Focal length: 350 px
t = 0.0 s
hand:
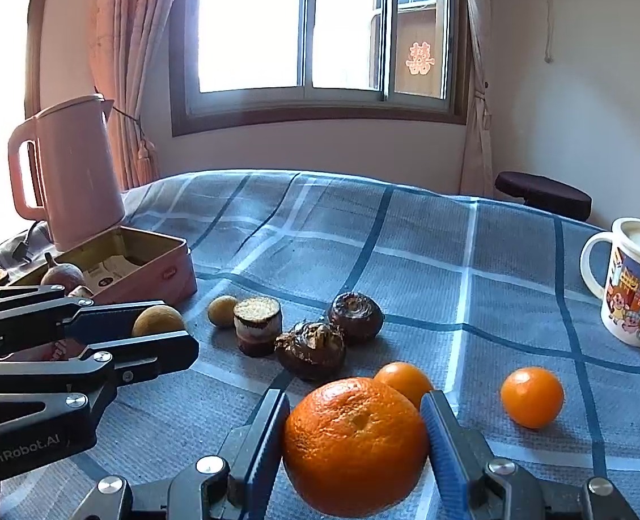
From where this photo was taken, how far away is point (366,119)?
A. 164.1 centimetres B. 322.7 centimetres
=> A
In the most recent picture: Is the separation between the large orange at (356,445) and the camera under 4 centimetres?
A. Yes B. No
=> B
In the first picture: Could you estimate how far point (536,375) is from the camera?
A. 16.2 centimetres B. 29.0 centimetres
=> A
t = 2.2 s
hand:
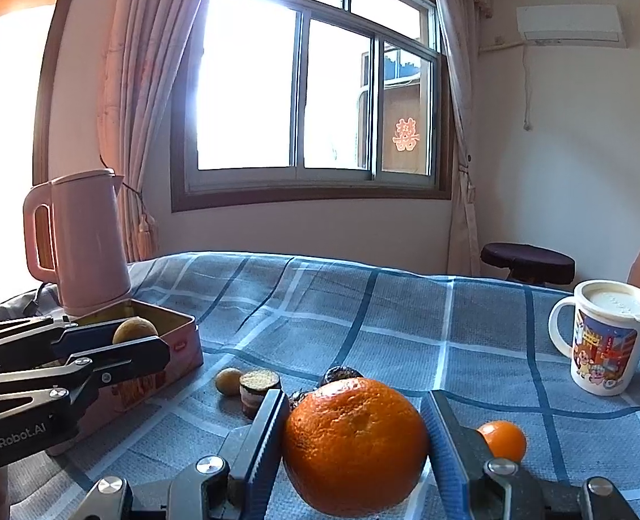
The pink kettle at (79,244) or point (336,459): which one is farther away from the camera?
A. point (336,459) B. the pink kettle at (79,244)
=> B
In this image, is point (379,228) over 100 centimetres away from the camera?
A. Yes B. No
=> A
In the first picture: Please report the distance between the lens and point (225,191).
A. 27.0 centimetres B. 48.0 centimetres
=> B
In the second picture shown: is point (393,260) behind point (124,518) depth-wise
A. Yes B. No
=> A
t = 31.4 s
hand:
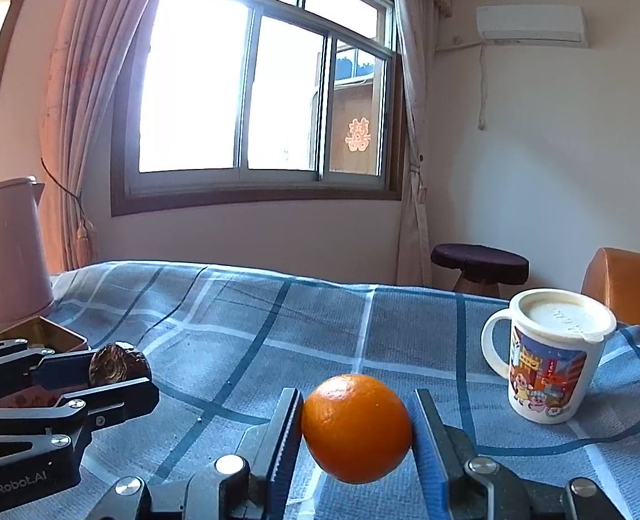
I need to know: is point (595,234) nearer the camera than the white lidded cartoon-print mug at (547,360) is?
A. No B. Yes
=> A
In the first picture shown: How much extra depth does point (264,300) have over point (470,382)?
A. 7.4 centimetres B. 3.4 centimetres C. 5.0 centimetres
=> C
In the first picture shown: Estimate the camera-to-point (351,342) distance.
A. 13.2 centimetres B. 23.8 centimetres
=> B
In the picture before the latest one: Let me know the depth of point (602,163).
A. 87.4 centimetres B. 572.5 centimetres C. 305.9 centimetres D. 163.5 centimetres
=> D
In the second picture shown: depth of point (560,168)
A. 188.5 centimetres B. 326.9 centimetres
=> A
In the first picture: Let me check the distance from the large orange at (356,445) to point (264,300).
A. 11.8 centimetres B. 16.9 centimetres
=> B
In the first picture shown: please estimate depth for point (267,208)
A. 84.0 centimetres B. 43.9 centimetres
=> B
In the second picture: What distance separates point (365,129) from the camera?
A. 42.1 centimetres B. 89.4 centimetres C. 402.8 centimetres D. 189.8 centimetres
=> D
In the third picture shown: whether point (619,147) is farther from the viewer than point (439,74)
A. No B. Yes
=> A
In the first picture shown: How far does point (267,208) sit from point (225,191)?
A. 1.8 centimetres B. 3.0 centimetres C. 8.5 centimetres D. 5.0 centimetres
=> C
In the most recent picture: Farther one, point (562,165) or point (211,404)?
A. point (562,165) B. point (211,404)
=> A
